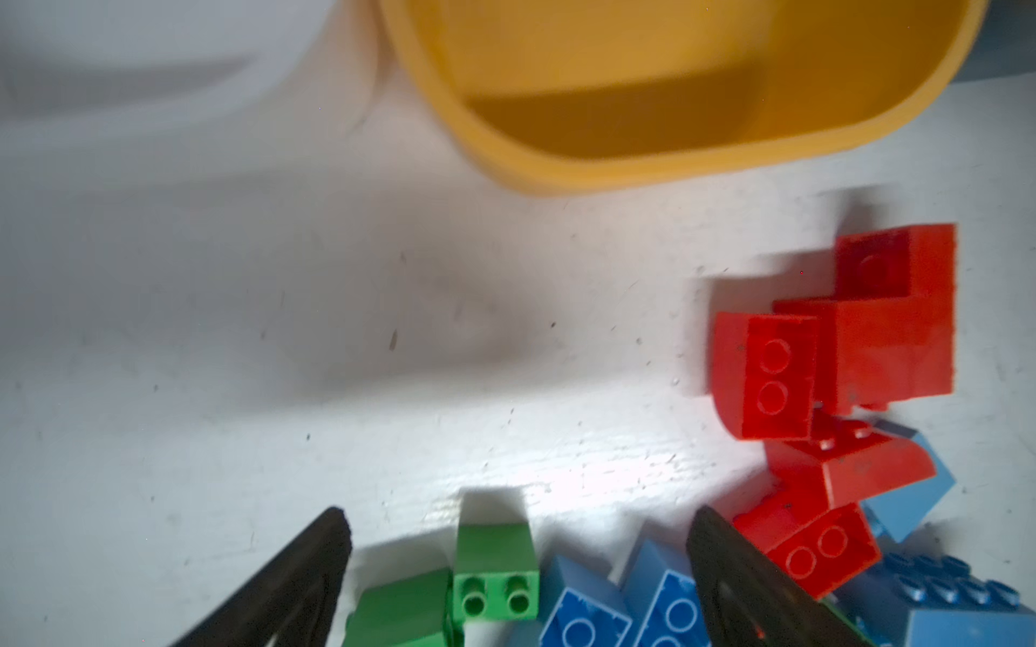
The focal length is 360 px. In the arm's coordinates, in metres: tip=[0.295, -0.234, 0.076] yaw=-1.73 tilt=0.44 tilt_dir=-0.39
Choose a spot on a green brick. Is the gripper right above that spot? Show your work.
Green brick: at (498, 569)
Spot straight below the gripper: (495, 434)
Error right in the picture ≈ -0.001 m
Error up in the picture ≈ -0.039 m
Picture right, in the arm's axes = (cos(yaw), sin(yaw)) = (cos(-1.73), sin(-1.73)) = (-0.159, -0.987)
Picture up, in the arm's axes = (-sin(yaw), cos(yaw)) = (0.987, -0.159)
Move = error right · picture right + error up · picture up = -0.001 · (-0.159, -0.987) + (-0.039) · (0.987, -0.159) = (-0.038, 0.007) m
Goal = tip + move = (0.295, -0.234) + (-0.038, 0.007) = (0.257, -0.227) m
Distance to move = √((-0.038)² + 0.007²) = 0.039 m
Lined up (within 0.02 m)? 0.039 ≥ 0.02, so no
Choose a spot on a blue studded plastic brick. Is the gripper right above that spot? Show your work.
Blue studded plastic brick: at (660, 591)
Spot straight below the gripper: (495, 434)
Error right in the picture ≈ 0.064 m
Error up in the picture ≈ -0.053 m
Picture right, in the arm's axes = (cos(yaw), sin(yaw)) = (cos(-1.73), sin(-1.73)) = (-0.159, -0.987)
Picture up, in the arm's axes = (-sin(yaw), cos(yaw)) = (0.987, -0.159)
Move = error right · picture right + error up · picture up = 0.064 · (-0.159, -0.987) + (-0.053) · (0.987, -0.159) = (-0.062, -0.055) m
Goal = tip + move = (0.295, -0.234) + (-0.062, -0.055) = (0.233, -0.289) m
Distance to move = √((-0.062)² + (-0.055)²) = 0.083 m
Lined up (within 0.02 m)? 0.083 ≥ 0.02, so no
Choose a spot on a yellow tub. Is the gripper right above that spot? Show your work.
Yellow tub: at (584, 95)
Spot straight below the gripper: (495, 434)
Error right in the picture ≈ 0.037 m
Error up in the picture ≈ 0.135 m
Picture right, in the arm's axes = (cos(yaw), sin(yaw)) = (cos(-1.73), sin(-1.73)) = (-0.159, -0.987)
Picture up, in the arm's axes = (-sin(yaw), cos(yaw)) = (0.987, -0.159)
Move = error right · picture right + error up · picture up = 0.037 · (-0.159, -0.987) + 0.135 · (0.987, -0.159) = (0.127, -0.058) m
Goal = tip + move = (0.295, -0.234) + (0.127, -0.058) = (0.422, -0.292) m
Distance to move = √(0.127² + (-0.058)²) = 0.140 m
Lined up (within 0.02 m)? 0.140 ≥ 0.02, so no
